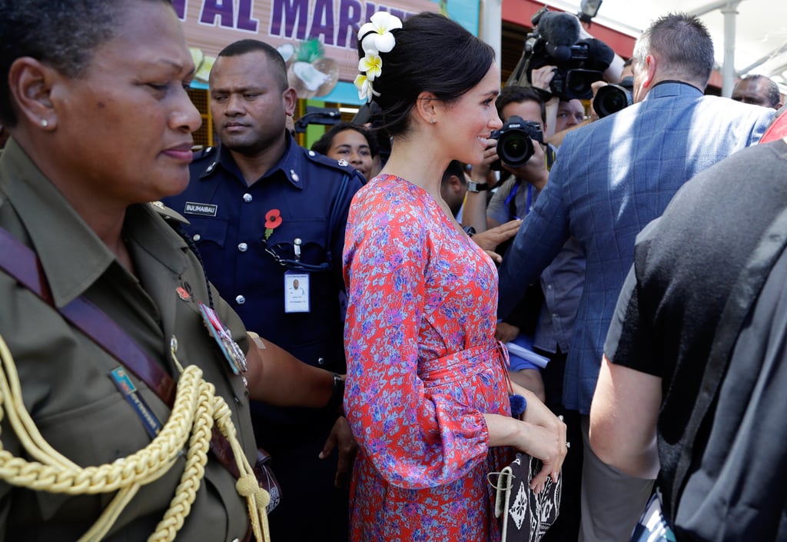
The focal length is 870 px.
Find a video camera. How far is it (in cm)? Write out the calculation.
Pixel: (562, 55)
Edge pixels: (527, 34), (600, 78)
Apparent size = sqrt((600 - 527)**2 + (78 - 34)**2) = 85 px
True size ~ 23.1 cm
Distance from the camera = focal length * true size / apparent size = 870 * 23.1 / 85 = 236.4 cm
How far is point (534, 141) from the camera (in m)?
1.939
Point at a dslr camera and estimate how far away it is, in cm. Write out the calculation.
Pixel: (516, 141)
Edge pixels: (495, 170), (529, 121)
Apparent size = sqrt((529 - 495)**2 + (170 - 121)**2) = 60 px
True size ~ 13.3 cm
Distance from the camera = focal length * true size / apparent size = 870 * 13.3 / 60 = 192.8 cm
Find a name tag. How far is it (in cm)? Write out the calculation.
Pixel: (135, 401)
Edge pixels: (113, 369), (157, 433)
Apparent size = sqrt((157 - 113)**2 + (433 - 369)**2) = 78 px
True size ~ 9.1 cm
Distance from the camera = focal length * true size / apparent size = 870 * 9.1 / 78 = 101.5 cm
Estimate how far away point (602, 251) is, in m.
1.703
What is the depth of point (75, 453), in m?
0.974
